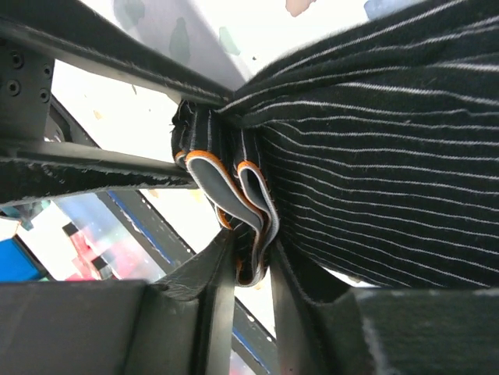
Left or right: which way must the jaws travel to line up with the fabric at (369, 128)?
right
